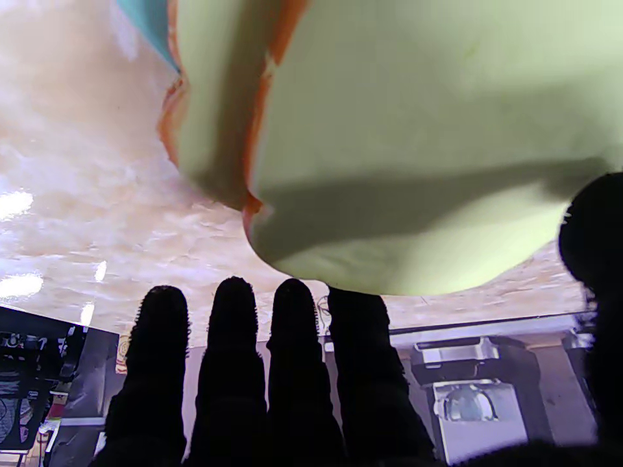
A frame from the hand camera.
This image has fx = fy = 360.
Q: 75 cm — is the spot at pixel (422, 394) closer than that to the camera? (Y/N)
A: Y
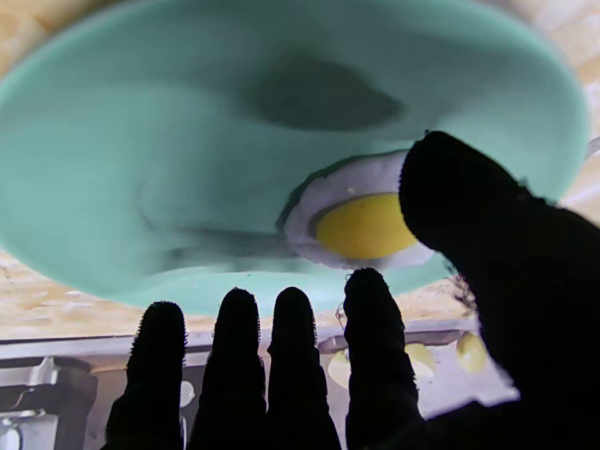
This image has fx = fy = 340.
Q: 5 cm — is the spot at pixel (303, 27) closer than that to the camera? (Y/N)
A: N
